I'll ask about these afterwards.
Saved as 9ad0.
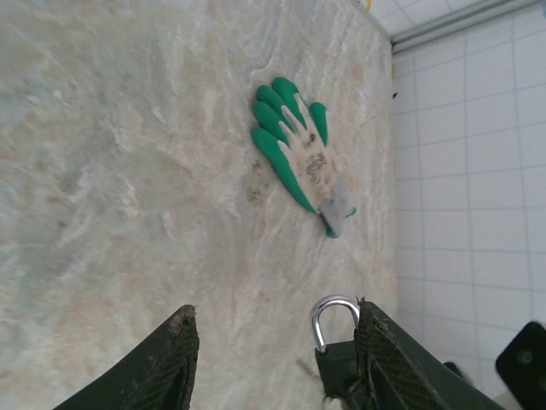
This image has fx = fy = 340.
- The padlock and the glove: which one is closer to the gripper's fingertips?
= padlock
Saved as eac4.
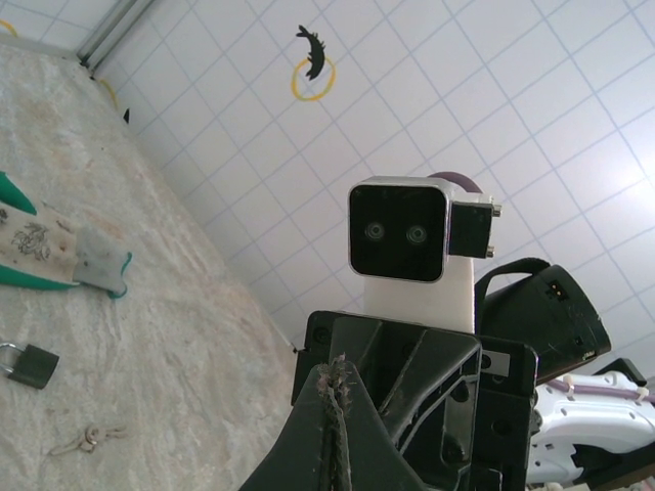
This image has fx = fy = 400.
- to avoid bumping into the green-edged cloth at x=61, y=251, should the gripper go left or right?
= right
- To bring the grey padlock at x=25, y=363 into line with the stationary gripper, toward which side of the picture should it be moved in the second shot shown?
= right
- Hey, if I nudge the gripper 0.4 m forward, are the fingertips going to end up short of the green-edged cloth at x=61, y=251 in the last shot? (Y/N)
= N.
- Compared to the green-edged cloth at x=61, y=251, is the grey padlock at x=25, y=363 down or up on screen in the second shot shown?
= down
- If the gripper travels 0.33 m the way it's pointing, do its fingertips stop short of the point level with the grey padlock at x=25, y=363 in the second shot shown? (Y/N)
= N.
